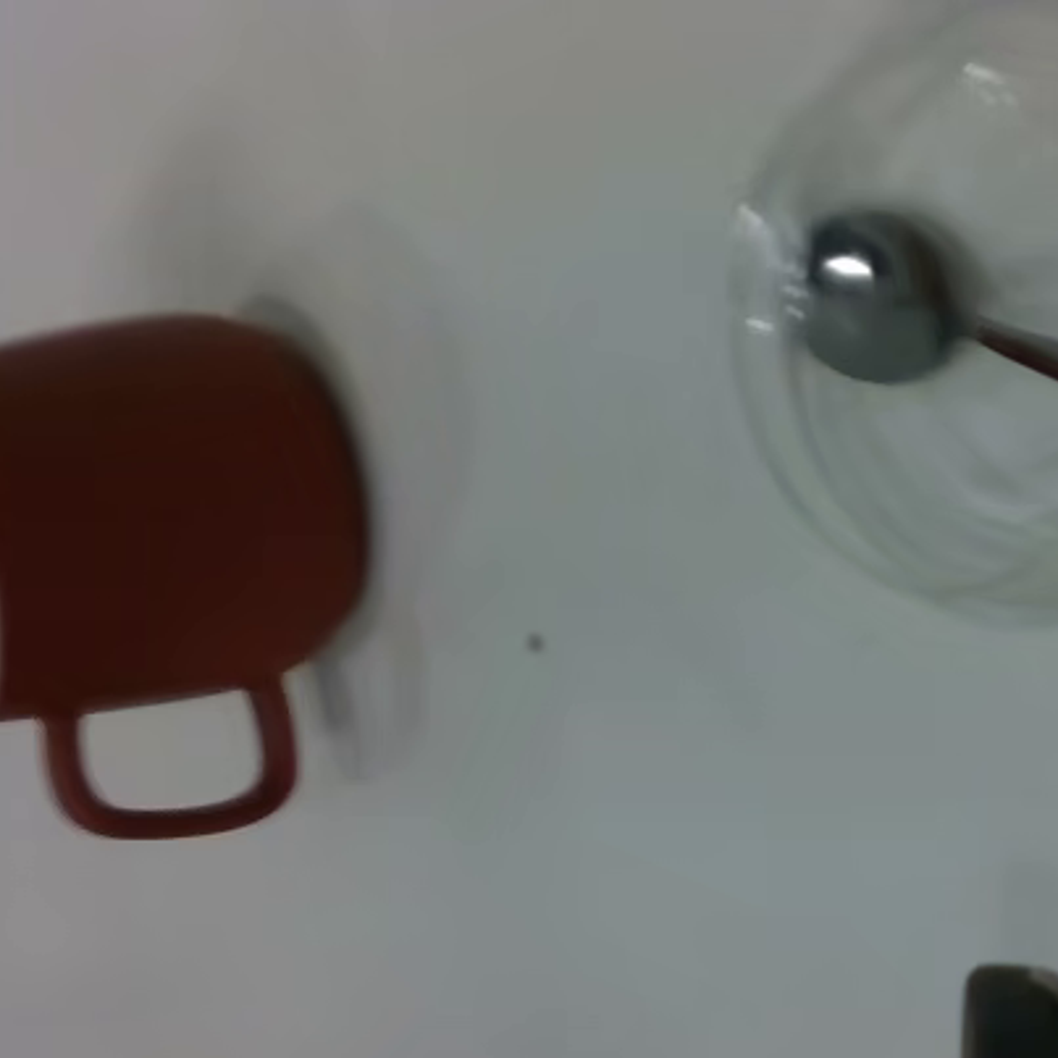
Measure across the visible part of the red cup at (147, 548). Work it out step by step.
True span ≈ 12.2 cm
Endpoints: (147, 321), (147, 838)
Apparent span = 838 − 321 = 517 px
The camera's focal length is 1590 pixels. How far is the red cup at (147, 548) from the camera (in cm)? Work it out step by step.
Depth = focal length × true span ÷ apparent span = 1590 × 12.2 ÷ 517 = 37.5 cm
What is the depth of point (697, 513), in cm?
29.8
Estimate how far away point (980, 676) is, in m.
0.255
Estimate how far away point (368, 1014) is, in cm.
44.8
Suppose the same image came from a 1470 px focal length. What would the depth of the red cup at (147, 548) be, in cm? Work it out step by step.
Depth = focal length × true span ÷ apparent span = 1470 × 12.2 ÷ 517 = 34.7 cm
